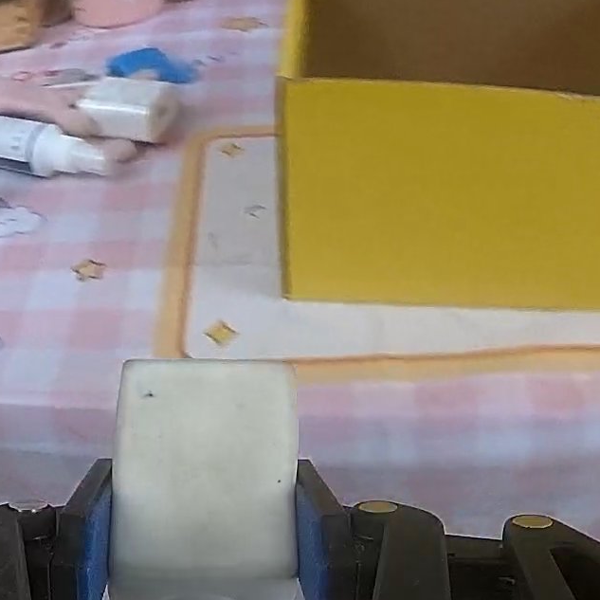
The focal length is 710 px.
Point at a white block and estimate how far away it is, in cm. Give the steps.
Pixel: (208, 463)
Endpoints: (113, 479), (294, 481)
Apparent size = √((294 - 113)² + (481 - 479)²) = 181 px
Physical size ≈ 3.3 cm
Distance from the camera = focal length × physical size / apparent size = 710 × 3.3 / 181 = 12.9 cm
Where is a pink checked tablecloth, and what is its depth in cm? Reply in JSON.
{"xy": [32, 283], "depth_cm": 36.5}
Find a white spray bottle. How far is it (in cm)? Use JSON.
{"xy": [23, 142], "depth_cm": 41.5}
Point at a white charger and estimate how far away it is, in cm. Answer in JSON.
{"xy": [127, 109], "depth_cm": 42.2}
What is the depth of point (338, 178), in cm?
28.3
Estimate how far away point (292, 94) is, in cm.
25.9
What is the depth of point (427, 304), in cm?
32.6
